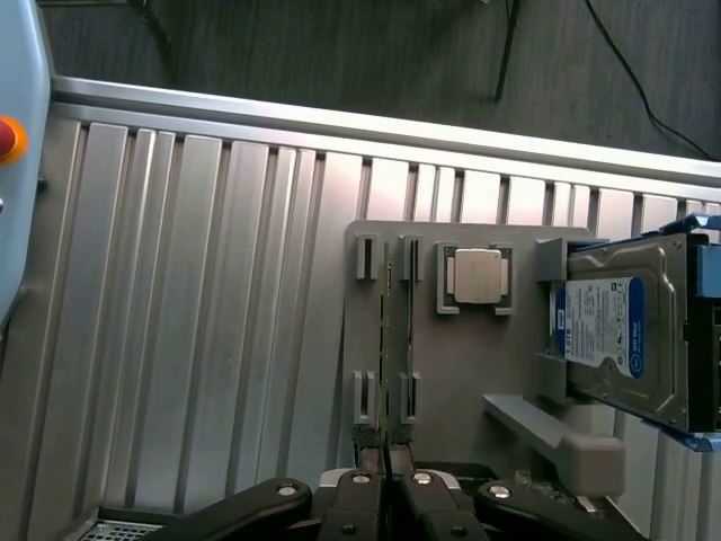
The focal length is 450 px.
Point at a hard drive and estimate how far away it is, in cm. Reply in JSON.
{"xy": [634, 329], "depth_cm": 25.7}
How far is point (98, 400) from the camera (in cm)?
35.6
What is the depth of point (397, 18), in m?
1.258
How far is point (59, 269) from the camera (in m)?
0.360
